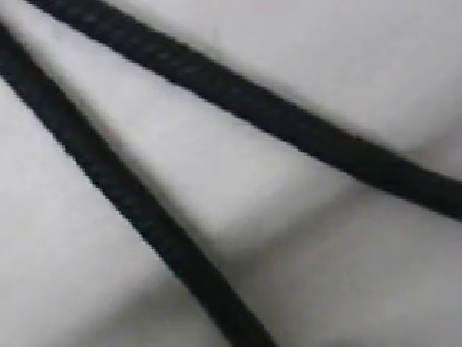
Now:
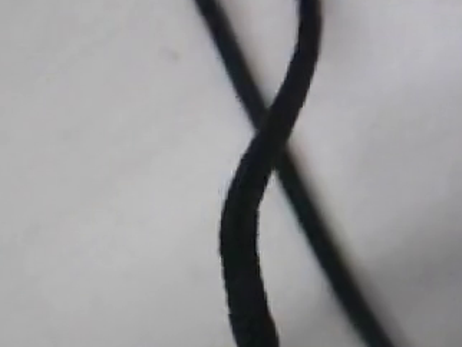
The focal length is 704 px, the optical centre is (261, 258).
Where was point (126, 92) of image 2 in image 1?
out of view
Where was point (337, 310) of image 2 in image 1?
out of view
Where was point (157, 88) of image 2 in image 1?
out of view
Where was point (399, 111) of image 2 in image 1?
out of view
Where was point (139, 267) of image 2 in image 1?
out of view
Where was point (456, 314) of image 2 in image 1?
[23, 342]
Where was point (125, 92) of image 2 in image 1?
out of view
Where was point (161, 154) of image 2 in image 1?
out of view
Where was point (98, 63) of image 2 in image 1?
out of view
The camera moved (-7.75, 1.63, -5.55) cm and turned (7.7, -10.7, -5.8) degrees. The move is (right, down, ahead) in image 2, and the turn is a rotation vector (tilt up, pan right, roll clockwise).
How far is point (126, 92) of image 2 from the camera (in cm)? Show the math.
In image 1: out of view, so can't triangulate
Depth by eye ~ 21.8 cm
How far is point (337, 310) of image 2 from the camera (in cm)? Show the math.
In image 1: out of view, so can't triangulate
Depth by eye ~ 20.8 cm
